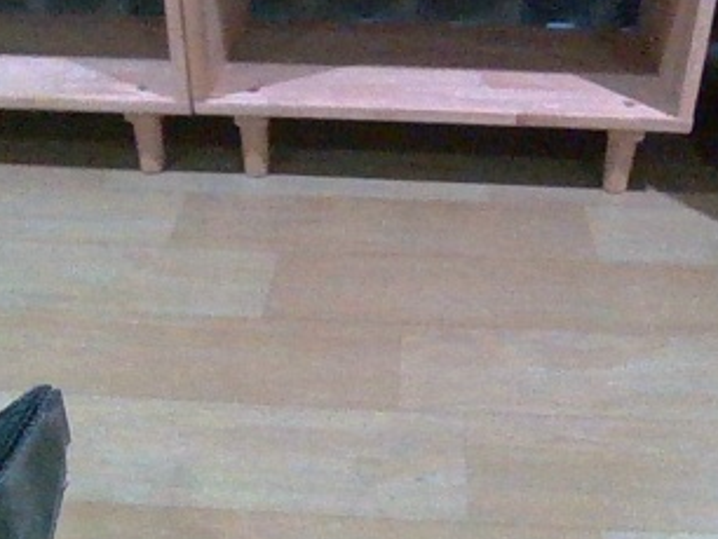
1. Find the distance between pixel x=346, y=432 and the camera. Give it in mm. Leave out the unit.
858
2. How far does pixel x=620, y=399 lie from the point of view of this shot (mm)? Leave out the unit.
886
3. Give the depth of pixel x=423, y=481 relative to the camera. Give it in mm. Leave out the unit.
812
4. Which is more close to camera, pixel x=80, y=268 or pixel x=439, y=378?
pixel x=439, y=378
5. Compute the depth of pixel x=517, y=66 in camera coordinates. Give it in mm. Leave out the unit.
1212
